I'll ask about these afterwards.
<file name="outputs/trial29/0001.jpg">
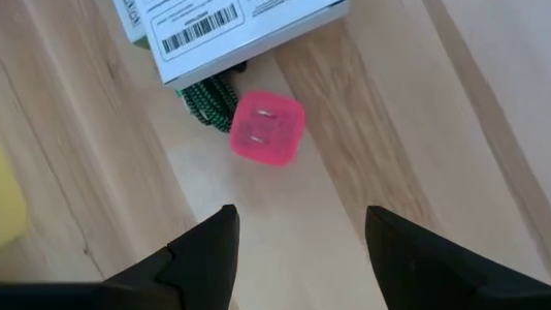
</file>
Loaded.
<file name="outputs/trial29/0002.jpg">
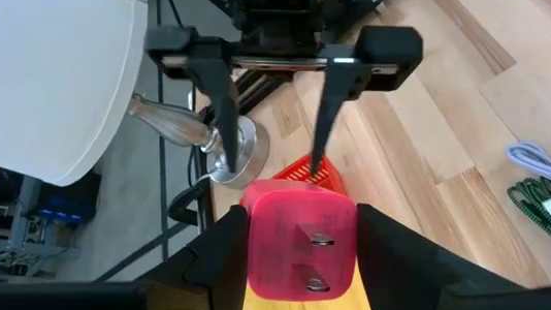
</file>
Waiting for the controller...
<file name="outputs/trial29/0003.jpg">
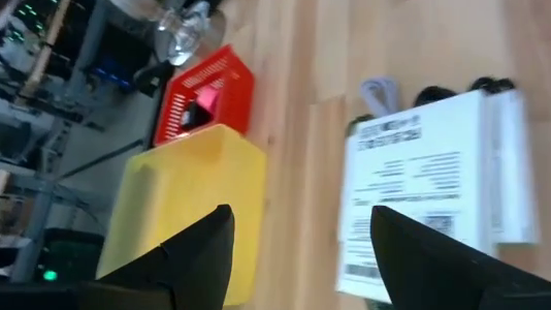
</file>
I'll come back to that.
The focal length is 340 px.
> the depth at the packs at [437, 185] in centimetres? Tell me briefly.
The depth is 18 cm.
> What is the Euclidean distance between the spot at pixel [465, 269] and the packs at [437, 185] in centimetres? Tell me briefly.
It comes to 12 cm.
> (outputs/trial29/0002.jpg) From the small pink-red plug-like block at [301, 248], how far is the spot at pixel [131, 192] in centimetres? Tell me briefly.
It comes to 296 cm.
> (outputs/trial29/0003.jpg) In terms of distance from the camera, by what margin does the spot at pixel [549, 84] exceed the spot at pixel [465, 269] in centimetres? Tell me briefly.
Approximately 15 cm.
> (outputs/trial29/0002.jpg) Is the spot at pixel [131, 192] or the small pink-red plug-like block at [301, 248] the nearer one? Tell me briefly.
The small pink-red plug-like block at [301, 248] is nearer.
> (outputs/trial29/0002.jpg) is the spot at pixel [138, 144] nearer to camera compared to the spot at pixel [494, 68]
no
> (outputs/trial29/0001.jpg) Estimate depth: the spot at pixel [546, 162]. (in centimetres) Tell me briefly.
That's 19 cm.
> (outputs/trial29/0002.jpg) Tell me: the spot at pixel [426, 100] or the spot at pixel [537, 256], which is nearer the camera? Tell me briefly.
The spot at pixel [537, 256], I think.
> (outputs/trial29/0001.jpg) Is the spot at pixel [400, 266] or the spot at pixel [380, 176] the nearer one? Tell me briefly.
The spot at pixel [400, 266] sits closer.
